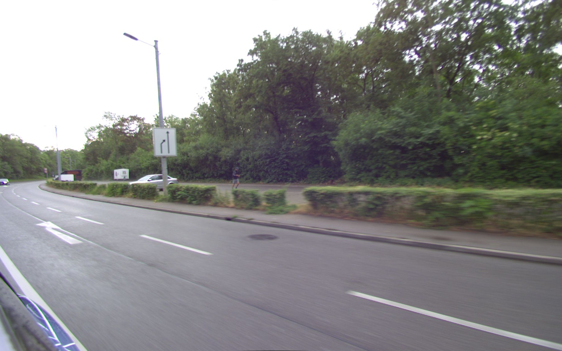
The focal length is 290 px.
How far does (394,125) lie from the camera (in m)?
20.1

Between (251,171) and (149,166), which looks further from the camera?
(149,166)

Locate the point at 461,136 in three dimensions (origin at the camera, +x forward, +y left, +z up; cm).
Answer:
(1772, -1123, 225)

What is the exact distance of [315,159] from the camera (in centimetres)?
3443

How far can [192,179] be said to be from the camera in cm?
4892

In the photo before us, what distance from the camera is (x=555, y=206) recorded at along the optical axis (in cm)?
609

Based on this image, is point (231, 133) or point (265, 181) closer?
point (265, 181)

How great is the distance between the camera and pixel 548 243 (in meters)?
5.67

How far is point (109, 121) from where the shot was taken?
261 feet

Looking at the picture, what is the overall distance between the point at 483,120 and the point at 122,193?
24246mm

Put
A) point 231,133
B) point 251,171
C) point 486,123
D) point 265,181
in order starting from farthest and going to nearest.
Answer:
point 231,133 > point 251,171 > point 265,181 > point 486,123

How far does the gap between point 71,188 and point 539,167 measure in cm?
4104

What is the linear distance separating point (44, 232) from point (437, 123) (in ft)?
65.7

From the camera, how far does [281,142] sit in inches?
1364

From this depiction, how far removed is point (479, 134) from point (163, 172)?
50024 millimetres

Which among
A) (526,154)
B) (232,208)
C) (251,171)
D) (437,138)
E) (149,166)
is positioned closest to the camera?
(232,208)

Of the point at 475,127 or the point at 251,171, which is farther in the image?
the point at 251,171

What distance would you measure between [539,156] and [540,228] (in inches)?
486

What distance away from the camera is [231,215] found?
1068 centimetres

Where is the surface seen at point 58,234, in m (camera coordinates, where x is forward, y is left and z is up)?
(7.95, 5.92, -1.58)

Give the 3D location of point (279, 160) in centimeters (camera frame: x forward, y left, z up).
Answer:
(3271, -29, 150)

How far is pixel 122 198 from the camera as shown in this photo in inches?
801

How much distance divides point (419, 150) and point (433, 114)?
3.53 meters
